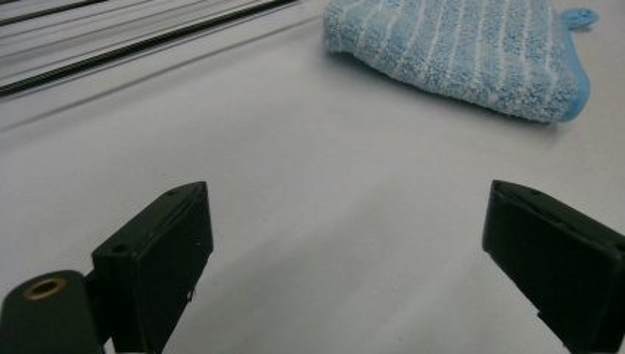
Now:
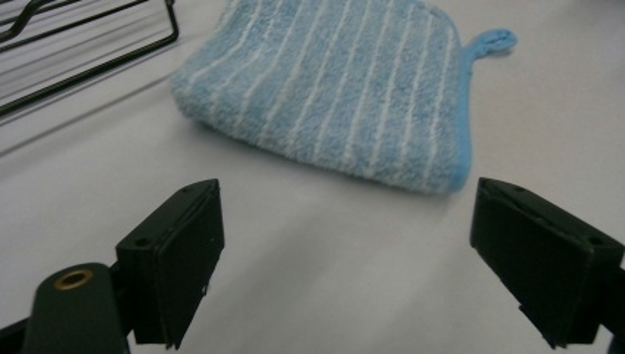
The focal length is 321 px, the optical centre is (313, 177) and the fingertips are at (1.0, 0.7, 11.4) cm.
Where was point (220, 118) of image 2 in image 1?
[368, 43]
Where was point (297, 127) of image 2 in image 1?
[429, 57]
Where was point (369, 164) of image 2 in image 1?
[494, 89]
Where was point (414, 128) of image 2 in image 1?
[531, 65]
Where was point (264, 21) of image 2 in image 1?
out of view
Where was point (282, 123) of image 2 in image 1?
[418, 51]
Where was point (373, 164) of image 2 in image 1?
[499, 89]
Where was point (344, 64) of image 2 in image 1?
[456, 18]
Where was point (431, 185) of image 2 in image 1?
[550, 110]
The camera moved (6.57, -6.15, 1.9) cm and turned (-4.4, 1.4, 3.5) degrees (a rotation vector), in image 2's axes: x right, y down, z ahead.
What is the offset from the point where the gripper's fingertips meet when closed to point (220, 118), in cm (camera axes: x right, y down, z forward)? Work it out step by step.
Same point in image 1: (368, 43)
Lens distortion: small
Without the rotation = (368, 43) rotated by (4.4, -1.4, -3.5) degrees = (353, 11)
Disparity in x = 353 − 220 = 133 px
Pixels from centre = 353 − 313 = 40 px
Depth = (focal length × move right − pixels from centre × move ahead) / disparity = (321 × 6.57 − 40 × 1.9) / 133 = (2108.97 − 76) / 133 = 2032.97 / 133 = 15.3 cm
Right of the camera = (x − centre x) × depth / focal length = (220 − 313) × 15.3 / 321 = -4.4 cm
Down from the camera = (y − centre y) × depth / focal length = (118 − 177) × 15.3 / 321 = -2.8 cm
Offset = (right, down, depth) − fingertips = (-4.4, -2.8, 15.3) − (1.0, 0.7, 11.4) = (-5.4, -3.5, 3.9) cm
Is that point where the fingertips would close? no
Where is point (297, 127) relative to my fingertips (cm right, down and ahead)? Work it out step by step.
Same point in image 1: (429, 57)
Lens distortion: small
Without the rotation = (429, 57) rotated by (4.4, -1.4, -3.5) degrees = (415, 22)
Disparity in x = 415 − 297 = 118 px
Pixels from centre = 415 − 313 = 102 px
Depth = (focal length × move right − pixels from centre × move ahead) / disparity = (321 × 6.57 − 102 × 1.9) / 118 = (2108.97 − 193.8) / 118 = 1915.17 / 118 = 16.2 cm
Right of the camera = (x − centre x) × depth / focal length = (297 − 313) × 16.2 / 321 = -0.8 cm
Down from the camera = (y − centre y) × depth / focal length = (127 − 177) × 16.2 / 321 = -2.5 cm
Offset = (right, down, depth) − fingertips = (-0.8, -2.5, 16.2) − (1.0, 0.7, 11.4) = (-1.8, -3.2, 4.8) cm
Is that point where the fingertips would close? no
